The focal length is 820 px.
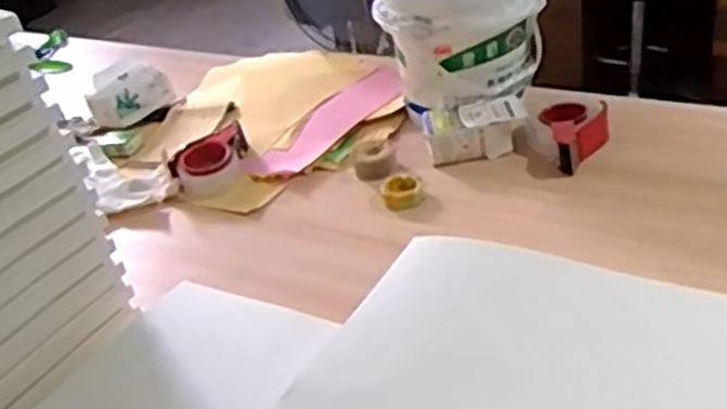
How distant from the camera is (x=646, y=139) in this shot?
1.274 meters

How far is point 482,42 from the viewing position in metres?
1.265

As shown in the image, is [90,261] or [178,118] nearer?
[90,261]

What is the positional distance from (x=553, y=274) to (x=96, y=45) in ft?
5.425

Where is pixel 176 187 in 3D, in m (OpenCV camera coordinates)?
(-0.294, -0.027, 1.300)

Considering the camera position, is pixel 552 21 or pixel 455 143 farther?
pixel 552 21

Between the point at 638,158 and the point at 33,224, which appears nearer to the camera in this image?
the point at 33,224

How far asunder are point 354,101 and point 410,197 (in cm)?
31.2

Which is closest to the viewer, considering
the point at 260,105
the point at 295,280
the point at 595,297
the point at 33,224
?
the point at 595,297

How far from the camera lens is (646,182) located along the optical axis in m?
1.200

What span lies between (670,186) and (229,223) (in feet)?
2.158

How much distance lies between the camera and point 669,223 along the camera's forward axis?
1138mm

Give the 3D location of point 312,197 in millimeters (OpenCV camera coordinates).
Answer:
(-78, -11, 1268)

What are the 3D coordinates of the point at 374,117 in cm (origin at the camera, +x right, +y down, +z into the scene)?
(1.9, -15.0, 140.6)

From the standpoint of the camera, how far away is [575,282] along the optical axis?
51.7 centimetres

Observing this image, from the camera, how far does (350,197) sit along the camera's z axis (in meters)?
1.249

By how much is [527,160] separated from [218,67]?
2.239 feet

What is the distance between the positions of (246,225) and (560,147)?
48.2 cm

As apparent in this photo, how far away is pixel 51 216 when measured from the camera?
0.819 m

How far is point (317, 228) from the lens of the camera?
1.209 meters

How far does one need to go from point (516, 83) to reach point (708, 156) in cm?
32.3

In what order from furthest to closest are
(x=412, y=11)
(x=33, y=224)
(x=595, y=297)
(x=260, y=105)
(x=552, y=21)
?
(x=552, y=21) → (x=260, y=105) → (x=412, y=11) → (x=33, y=224) → (x=595, y=297)

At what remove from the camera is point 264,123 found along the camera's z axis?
55.69 inches
